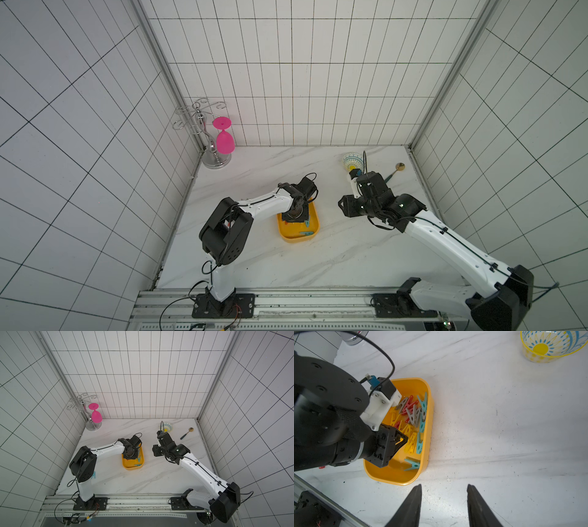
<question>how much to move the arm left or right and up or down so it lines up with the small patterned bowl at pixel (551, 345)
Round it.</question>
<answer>Right: 27 centimetres / up: 14 centimetres.</answer>
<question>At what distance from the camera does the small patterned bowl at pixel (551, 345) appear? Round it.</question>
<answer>Approx. 28 centimetres.</answer>
